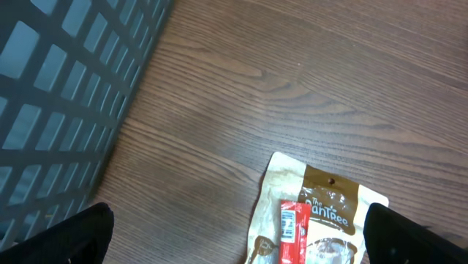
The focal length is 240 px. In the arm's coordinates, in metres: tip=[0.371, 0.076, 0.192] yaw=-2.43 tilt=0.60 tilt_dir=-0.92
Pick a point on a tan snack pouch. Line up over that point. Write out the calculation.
Tan snack pouch: at (296, 182)
Going straight down, the gripper lands at: (227, 183)
Gap right in the image ~ 0.082 m
Gap up in the image ~ 0.003 m
Image right, in the arm's axes = (cos(yaw), sin(yaw)) = (cos(-2.43), sin(-2.43)) = (-0.757, -0.653)
Image up, in the arm's axes = (-sin(yaw), cos(yaw)) = (0.653, -0.757)
Move = gap right * image right + gap up * image up = 0.082 * (-0.757, -0.653) + 0.003 * (0.653, -0.757) = (-0.060, -0.056) m
New position = tip + move = (0.371, 0.076) + (-0.060, -0.056) = (0.311, 0.020) m
Length of the move = sqrt((-0.060)**2 + (-0.056)**2) = 0.082 m
Lined up before the move (within 0.02 m)? 0.082 >= 0.02, so no
